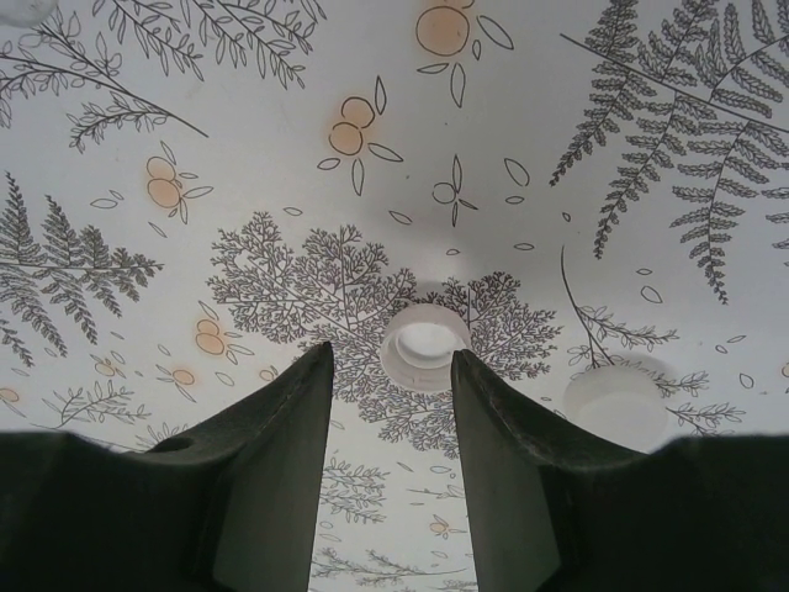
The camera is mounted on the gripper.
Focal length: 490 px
If the small white cap at (x=423, y=338) were pushed toward the right edge of the photo, would it get horizontally farther from the white bottle cap at (x=612, y=401)?
Options: no | yes
-> no
Panning a tight window horizontally from the white bottle cap at (x=612, y=401) toward the small white cap at (x=423, y=338): is that a pan to the right or left?
Options: left | right
-> left
